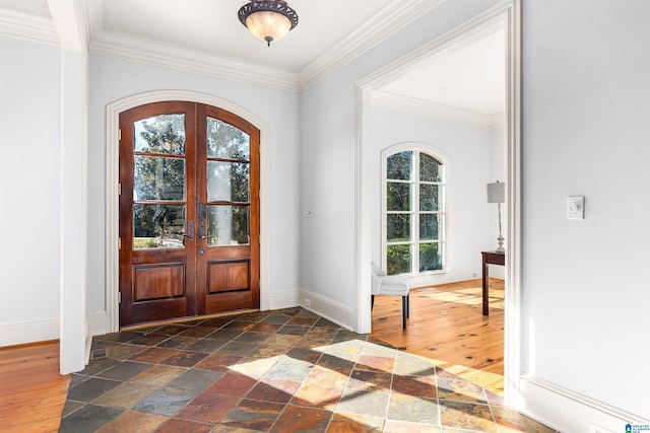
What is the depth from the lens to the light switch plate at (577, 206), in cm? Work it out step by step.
Opposite edges: (575, 195), (575, 220)
True span across the line of sight ~ 14.0 cm
Apparent span = 220 - 195 = 25 px
Focal length ~ 360 px
Distance = focal length * true span / apparent span = 360 * 14.0 / 25 = 201.6 cm
